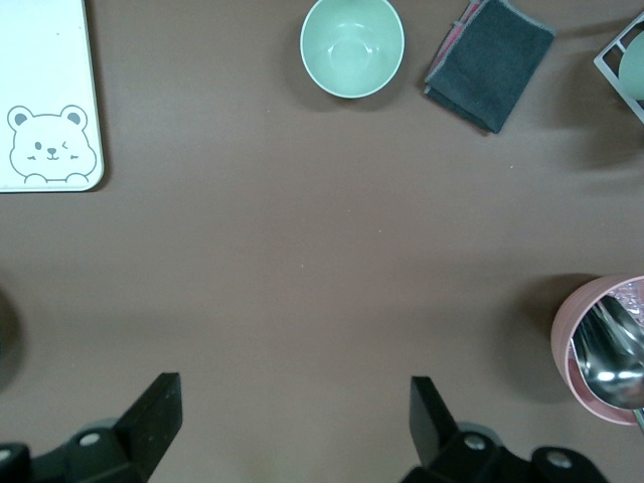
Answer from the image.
lateral offset of the green bowl located at [352, 39] from the gripper fingers? Answer in m.
0.049 metres to the right

Still short of the green bowl located at [352, 39] after the jaws advance 0.5 metres straight ahead? Return a boolean.
false

Before grasping, in my camera's picture, do I need to go up or down to point straight at the green bowl located at [352, 39]?
up

